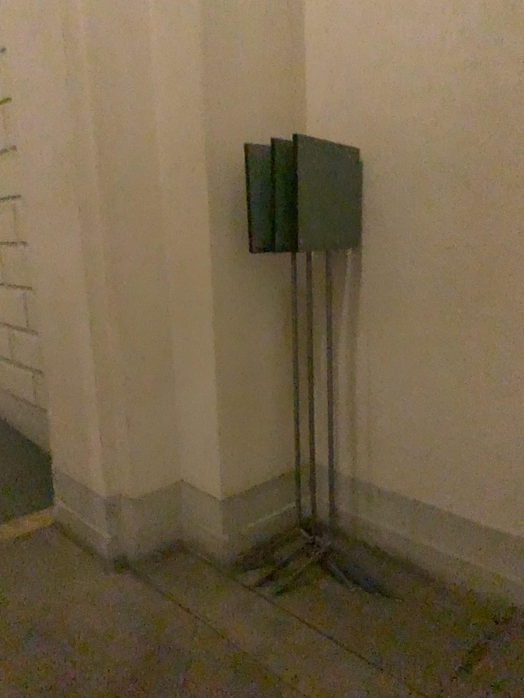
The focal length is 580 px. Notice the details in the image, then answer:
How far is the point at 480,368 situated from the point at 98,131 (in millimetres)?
1754

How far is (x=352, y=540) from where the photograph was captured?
109 inches

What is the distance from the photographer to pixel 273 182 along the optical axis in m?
2.23

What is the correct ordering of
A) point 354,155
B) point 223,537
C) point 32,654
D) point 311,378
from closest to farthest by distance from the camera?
point 32,654 → point 354,155 → point 223,537 → point 311,378

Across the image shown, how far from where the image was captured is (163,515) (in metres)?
2.64

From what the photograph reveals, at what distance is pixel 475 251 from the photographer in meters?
2.12

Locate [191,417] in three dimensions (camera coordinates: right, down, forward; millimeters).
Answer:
(-316, 343, 2609)

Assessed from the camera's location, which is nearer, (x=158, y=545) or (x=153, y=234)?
(x=153, y=234)

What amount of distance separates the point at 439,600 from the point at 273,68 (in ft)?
7.51

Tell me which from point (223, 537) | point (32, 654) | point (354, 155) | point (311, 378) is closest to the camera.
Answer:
point (32, 654)

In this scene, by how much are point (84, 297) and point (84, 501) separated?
39.6 inches

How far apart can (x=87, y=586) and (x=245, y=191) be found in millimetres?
1790

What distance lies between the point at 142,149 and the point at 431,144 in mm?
1162

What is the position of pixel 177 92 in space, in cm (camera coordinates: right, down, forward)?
(-33, -98, 228)

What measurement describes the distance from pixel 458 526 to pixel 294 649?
0.83 m

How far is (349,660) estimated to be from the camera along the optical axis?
200 centimetres

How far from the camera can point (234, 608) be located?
2281mm

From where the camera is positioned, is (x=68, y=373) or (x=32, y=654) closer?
(x=32, y=654)

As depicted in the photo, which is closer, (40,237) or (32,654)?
(32,654)

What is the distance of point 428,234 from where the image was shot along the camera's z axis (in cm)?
225

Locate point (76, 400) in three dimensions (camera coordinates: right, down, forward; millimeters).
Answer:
(-859, 277, 2686)

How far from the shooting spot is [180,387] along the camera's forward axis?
259cm

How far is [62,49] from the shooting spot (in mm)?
2279
